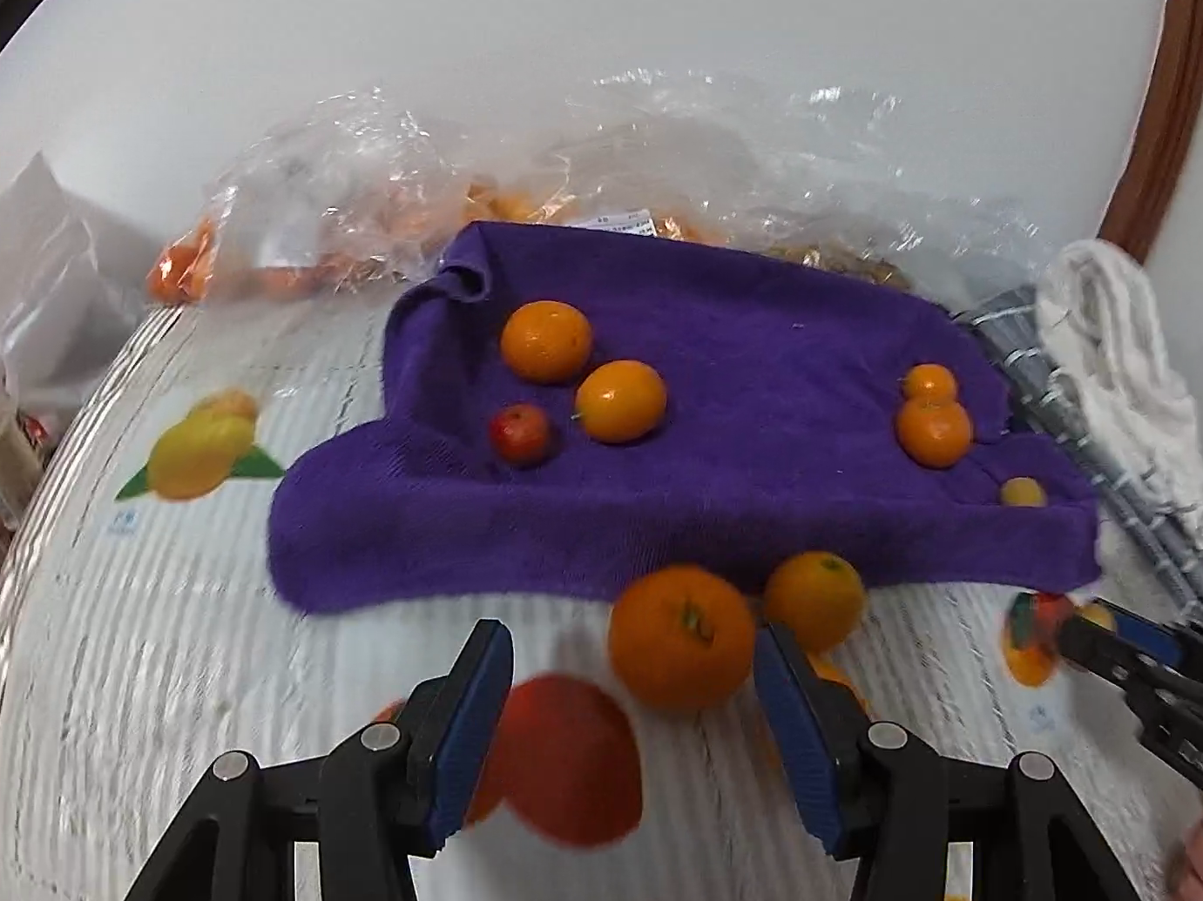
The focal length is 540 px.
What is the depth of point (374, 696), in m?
0.133
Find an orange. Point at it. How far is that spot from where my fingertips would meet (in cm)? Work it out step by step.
Where the fingertips would meet: at (631, 633), depth ≈ 13.1 cm
Orange: at (682, 638), depth ≈ 13.2 cm
Ahead = object depth - fingertip depth = 13.2 - 13.1 = 0.1 cm
Right of the fingertips ≈ 1.3 cm
Down from the fingertips ≈ 0.2 cm
Total distance = √(ahead² + right² + down²) = √(0.1² + 1.3² + 0.2²) = 1.3 cm
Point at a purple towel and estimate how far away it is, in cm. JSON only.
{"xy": [713, 449], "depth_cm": 22.0}
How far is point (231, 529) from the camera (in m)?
0.156
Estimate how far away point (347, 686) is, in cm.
13.3
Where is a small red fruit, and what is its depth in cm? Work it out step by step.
Location: (521, 433)
Opposite edges: (506, 407), (539, 462)
Apparent size = √((539 - 506)² + (462 - 407)²) = 64 px
Physical size ≈ 2.3 cm
Depth = focal length · physical size / apparent size = 540 · 2.3 / 64 = 19.4 cm
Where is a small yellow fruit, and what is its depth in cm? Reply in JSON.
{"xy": [1023, 493], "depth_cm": 22.2}
